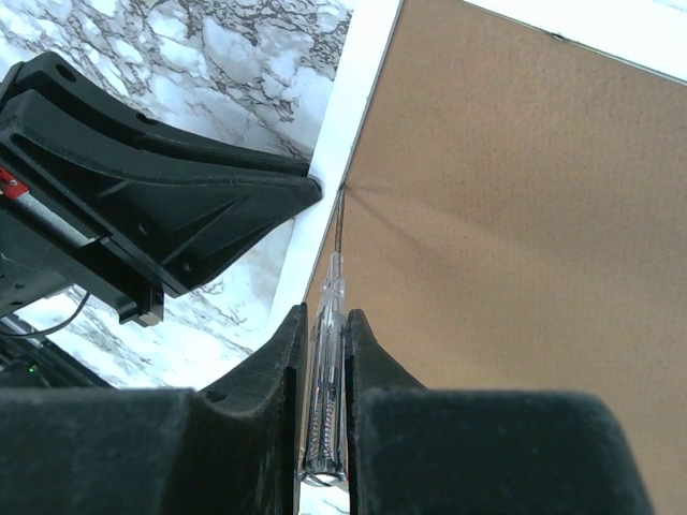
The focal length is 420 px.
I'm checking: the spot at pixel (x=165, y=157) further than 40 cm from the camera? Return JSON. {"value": false}
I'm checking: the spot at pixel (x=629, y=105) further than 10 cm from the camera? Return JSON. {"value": true}
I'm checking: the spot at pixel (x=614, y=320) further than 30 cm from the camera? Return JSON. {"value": false}
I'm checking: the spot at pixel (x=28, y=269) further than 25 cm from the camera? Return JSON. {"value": false}
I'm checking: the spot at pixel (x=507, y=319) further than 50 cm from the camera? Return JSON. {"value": false}
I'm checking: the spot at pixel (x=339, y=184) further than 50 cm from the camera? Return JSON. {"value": false}
